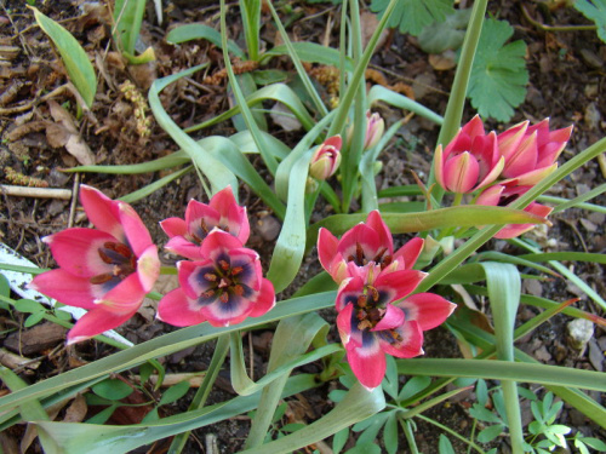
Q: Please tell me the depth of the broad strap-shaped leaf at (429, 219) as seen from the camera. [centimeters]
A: ~30.3 centimeters
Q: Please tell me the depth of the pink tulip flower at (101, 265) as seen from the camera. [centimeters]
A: ~29.4 centimeters
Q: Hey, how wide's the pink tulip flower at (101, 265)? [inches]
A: ~2.1 inches
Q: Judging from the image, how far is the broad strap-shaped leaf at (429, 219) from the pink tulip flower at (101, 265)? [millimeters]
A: ~130 millimeters
